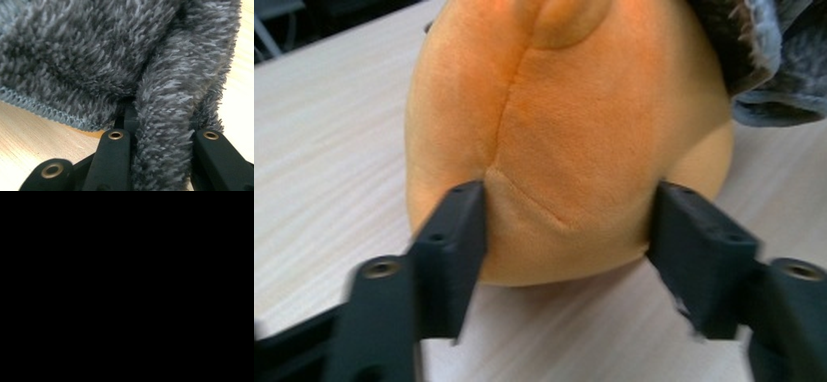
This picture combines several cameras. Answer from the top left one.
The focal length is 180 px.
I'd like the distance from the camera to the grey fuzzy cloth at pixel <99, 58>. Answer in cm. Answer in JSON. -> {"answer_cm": 8.3}
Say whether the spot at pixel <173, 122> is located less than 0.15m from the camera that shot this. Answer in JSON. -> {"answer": true}
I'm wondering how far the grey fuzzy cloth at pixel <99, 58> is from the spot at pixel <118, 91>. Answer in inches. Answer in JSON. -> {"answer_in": 0.7}
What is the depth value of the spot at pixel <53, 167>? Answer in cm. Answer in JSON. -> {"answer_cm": 6.1}
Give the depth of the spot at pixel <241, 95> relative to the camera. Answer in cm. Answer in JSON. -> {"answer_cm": 17.6}
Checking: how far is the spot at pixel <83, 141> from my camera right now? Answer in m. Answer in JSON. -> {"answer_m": 0.170}
